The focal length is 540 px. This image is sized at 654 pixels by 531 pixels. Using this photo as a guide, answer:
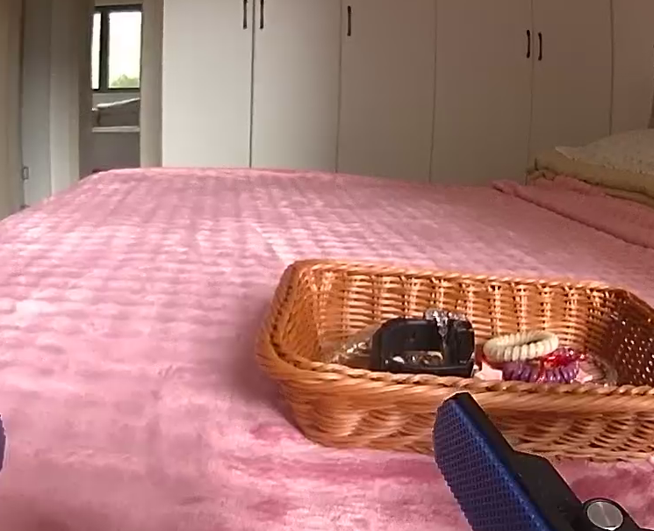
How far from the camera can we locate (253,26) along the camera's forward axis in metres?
1.99

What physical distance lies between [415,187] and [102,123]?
3.70 m

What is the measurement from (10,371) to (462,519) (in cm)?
29.4

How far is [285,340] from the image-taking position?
0.977ft

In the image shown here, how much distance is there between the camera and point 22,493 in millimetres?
208

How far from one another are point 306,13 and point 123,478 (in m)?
2.10

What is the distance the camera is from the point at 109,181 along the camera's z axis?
3.868 feet

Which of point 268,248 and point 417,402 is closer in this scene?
point 417,402

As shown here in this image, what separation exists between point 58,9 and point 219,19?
7.237ft

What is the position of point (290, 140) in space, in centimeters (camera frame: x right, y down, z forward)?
(-14.1, -50.3, 214.7)

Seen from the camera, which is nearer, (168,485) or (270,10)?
(168,485)

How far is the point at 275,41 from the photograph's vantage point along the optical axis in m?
2.02

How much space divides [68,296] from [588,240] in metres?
0.85

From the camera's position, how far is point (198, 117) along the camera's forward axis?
205.5 cm

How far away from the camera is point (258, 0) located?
1.97 meters

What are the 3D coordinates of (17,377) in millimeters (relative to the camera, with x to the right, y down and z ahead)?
(-199, 76, 307)

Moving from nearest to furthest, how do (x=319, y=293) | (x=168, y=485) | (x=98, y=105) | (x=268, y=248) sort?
(x=168, y=485)
(x=319, y=293)
(x=268, y=248)
(x=98, y=105)

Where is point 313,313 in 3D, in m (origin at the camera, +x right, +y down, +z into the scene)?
(-0.010, 0.037, 0.415)

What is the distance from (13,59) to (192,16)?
1.33 metres

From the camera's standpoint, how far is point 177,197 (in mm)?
987

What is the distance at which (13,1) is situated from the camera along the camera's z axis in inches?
92.60

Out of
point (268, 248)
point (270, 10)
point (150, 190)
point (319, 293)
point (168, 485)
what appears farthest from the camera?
point (270, 10)

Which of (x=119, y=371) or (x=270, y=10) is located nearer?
(x=119, y=371)
